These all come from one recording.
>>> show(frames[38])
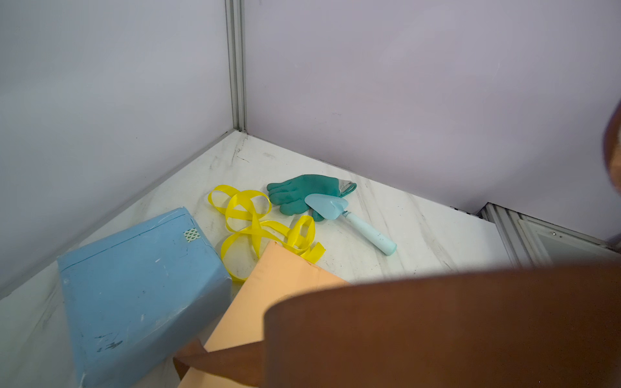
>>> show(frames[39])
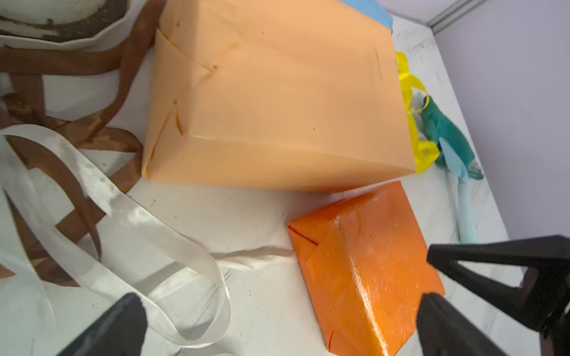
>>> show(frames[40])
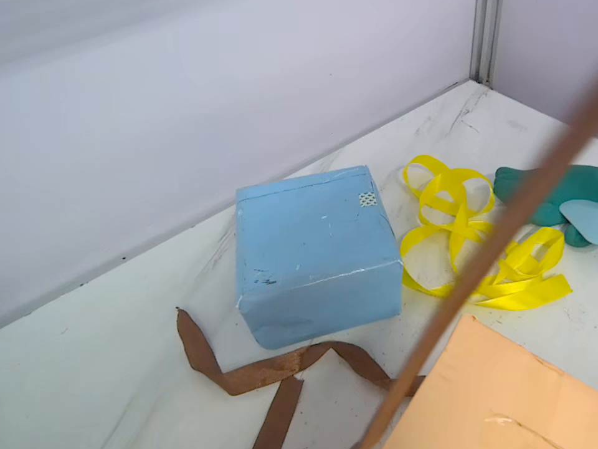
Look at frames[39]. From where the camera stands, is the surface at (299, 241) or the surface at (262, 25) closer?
Looks like the surface at (262, 25).
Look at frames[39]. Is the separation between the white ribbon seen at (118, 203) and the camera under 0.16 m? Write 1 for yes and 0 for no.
0
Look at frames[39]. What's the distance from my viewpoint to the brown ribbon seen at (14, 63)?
0.238 m, roughly.
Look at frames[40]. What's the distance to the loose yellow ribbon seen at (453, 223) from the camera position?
About 0.446 m from the camera.
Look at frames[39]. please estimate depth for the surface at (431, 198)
0.541 m.
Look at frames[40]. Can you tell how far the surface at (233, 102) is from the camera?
The surface at (233, 102) sits about 0.528 m away.
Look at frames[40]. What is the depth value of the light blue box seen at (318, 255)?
Depth: 0.355 m.
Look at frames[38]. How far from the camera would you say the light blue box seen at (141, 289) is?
0.226 m or so.
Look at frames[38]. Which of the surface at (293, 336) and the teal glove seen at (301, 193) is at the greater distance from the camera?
The farther one is the teal glove seen at (301, 193).
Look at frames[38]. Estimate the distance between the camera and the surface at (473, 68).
0.432 m.
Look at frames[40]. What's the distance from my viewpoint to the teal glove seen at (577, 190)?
Estimated at 0.445 m.
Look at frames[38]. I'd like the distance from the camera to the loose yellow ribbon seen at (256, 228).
Approximately 0.381 m.
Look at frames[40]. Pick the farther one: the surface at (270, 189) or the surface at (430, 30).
I'd go with the surface at (430, 30).
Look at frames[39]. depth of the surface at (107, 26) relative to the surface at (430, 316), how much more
Looks like 0.186 m.
